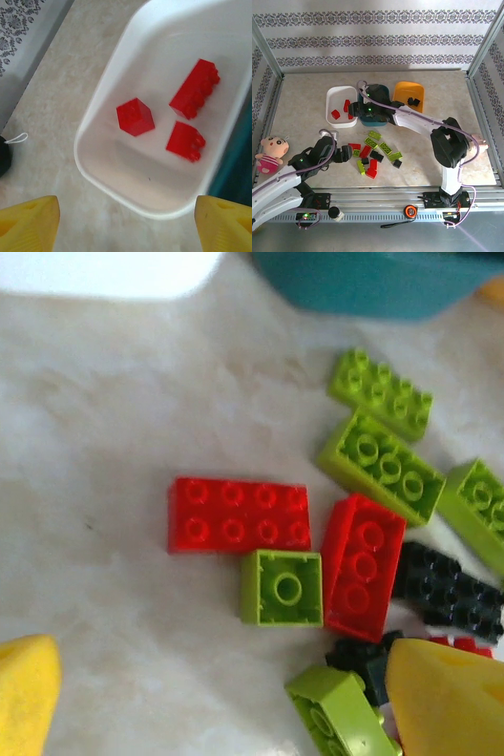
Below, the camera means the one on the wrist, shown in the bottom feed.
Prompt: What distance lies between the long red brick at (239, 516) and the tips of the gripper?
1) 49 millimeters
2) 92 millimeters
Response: 2

